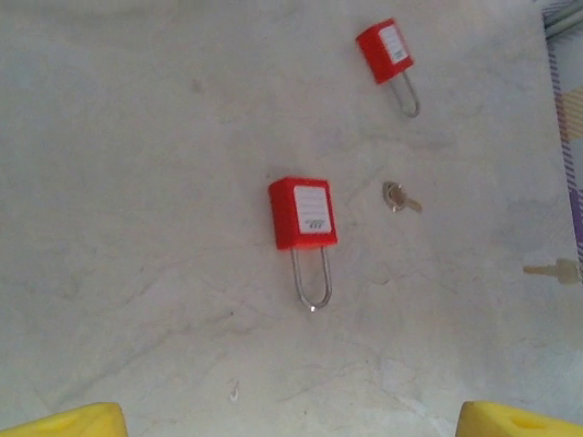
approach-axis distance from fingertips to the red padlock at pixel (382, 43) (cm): 34.0
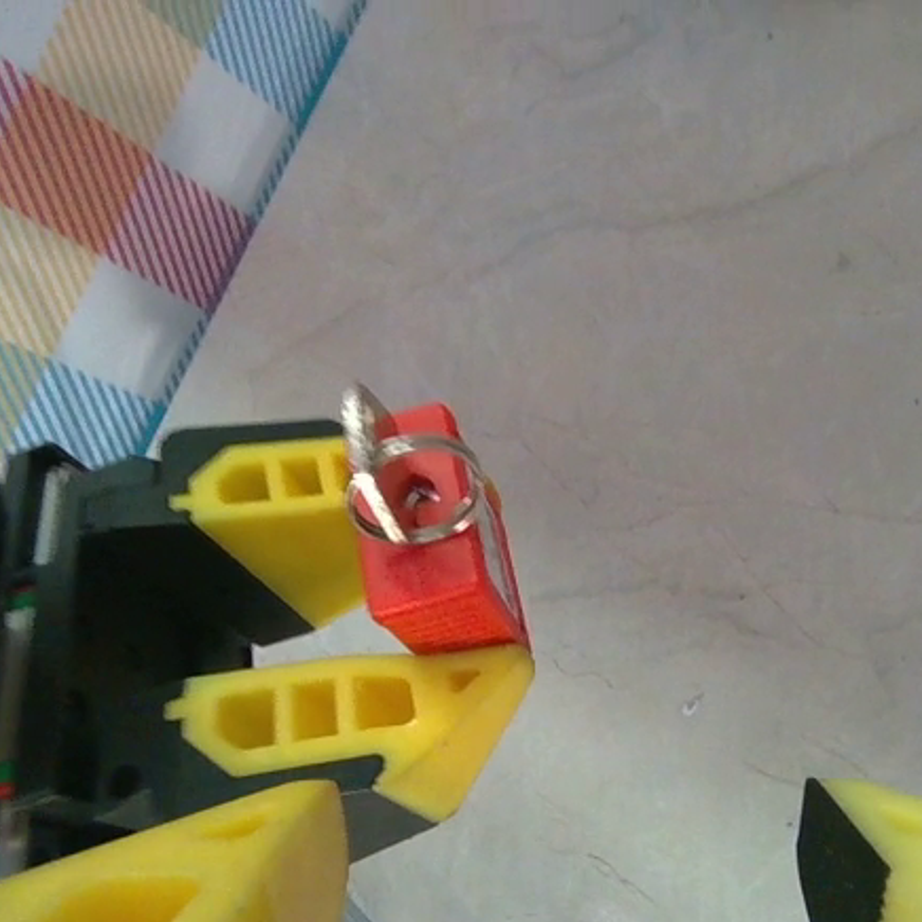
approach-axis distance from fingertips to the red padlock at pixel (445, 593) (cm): 4.8
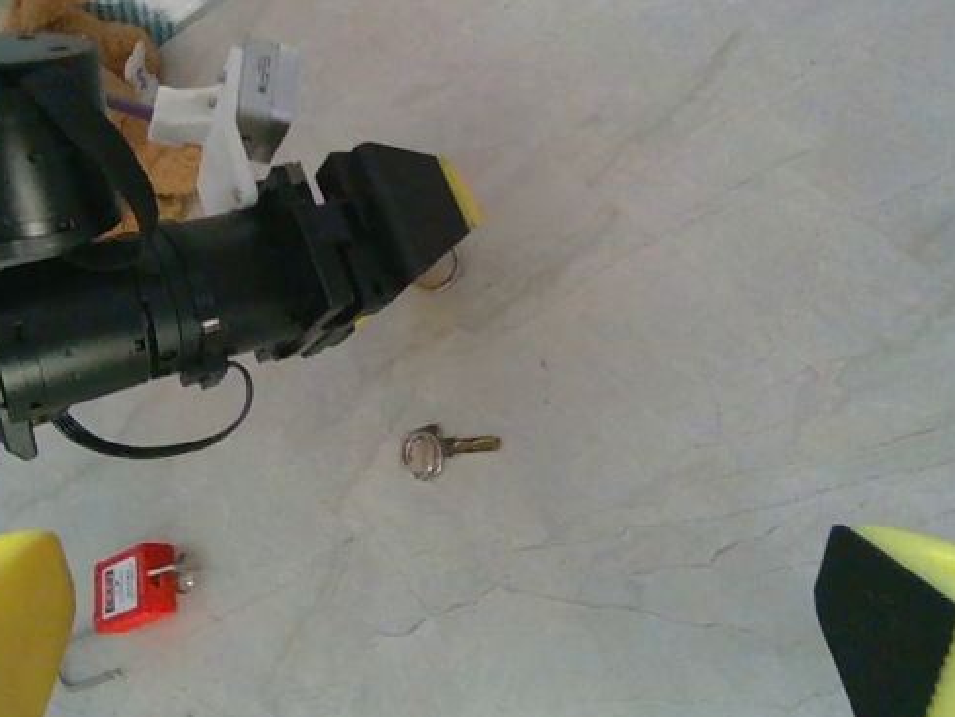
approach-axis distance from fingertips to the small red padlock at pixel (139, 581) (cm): 23.0
